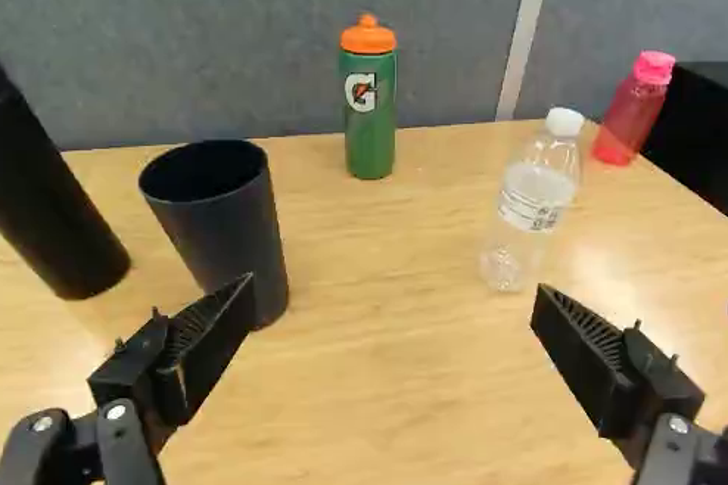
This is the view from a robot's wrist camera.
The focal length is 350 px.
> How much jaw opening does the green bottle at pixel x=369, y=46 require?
I'd say 2.6 inches.
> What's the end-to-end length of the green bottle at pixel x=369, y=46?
Around 8.8 inches long.
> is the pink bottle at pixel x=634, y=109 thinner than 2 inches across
No.
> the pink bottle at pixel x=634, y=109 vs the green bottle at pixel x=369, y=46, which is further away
The pink bottle is more distant.
